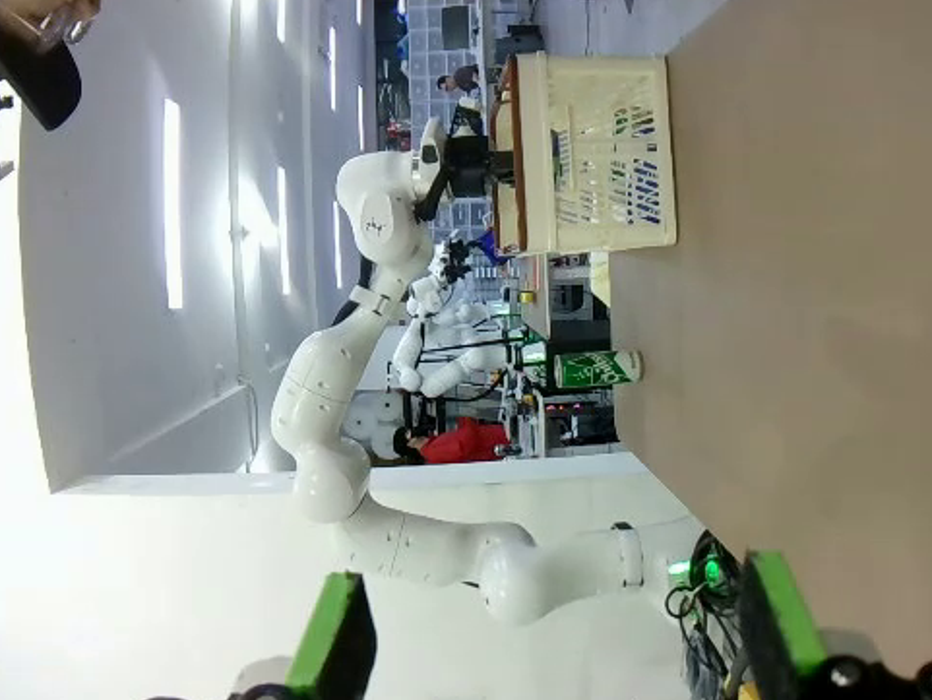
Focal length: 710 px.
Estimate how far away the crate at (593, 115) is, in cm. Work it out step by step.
Actual size ≈ 17.5 cm
Edge pixels: (523, 154), (668, 147)
Size in pixels = √((668 − 523)² + (154 − 147)²) = 145 px
Distance from the camera = focal length × actual size / size in pixels = 710 × 17.5 / 145 = 85.7 cm
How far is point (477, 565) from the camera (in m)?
1.083
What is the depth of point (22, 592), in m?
1.545
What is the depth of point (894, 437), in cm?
41.9
